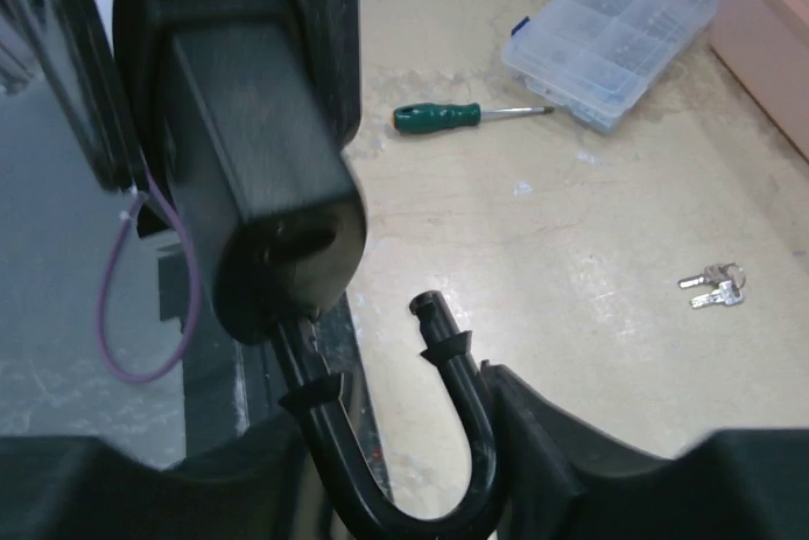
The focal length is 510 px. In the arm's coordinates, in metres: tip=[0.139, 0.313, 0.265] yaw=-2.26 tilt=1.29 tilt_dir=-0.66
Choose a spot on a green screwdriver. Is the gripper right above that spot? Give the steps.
Green screwdriver: pixel (427, 117)
Where the gripper would land: (421, 356)
Offset right in the image ≈ -0.020 m
Offset up in the image ≈ 0.311 m
Image right, in the arm's axes = (cos(yaw), sin(yaw)) = (cos(-2.26), sin(-2.26)) = (-0.636, -0.772)
Image up, in the arm's axes = (-sin(yaw), cos(yaw)) = (0.772, -0.636)
Move = offset right × image right + offset up × image up = -0.020 × (-0.636, -0.772) + 0.311 × (0.772, -0.636) = (0.253, -0.182) m
Target = tip + move = (0.139, 0.313) + (0.253, -0.182) = (0.392, 0.131) m
Length of the move = √(0.253² + (-0.182)²) = 0.312 m
Lined up (within 0.02 m)? 0.312 ≥ 0.02, so no
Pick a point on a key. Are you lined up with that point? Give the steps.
Key: pixel (725, 295)
Where the gripper would land: (421, 356)
Offset right in the image ≈ 0.217 m
Offset up in the image ≈ 0.119 m
Image right, in the arm's axes = (cos(yaw), sin(yaw)) = (cos(-2.26), sin(-2.26)) = (-0.636, -0.772)
Image up, in the arm's axes = (-sin(yaw), cos(yaw)) = (0.772, -0.636)
Move = offset right × image right + offset up × image up = 0.217 × (-0.636, -0.772) + 0.119 × (0.772, -0.636) = (-0.046, -0.243) m
Target = tip + move = (0.139, 0.313) + (-0.046, -0.243) = (0.093, 0.070) m
Length of the move = √((-0.046)² + (-0.243)²) = 0.247 m
Lined up (within 0.02 m)? 0.247 ≥ 0.02, so no
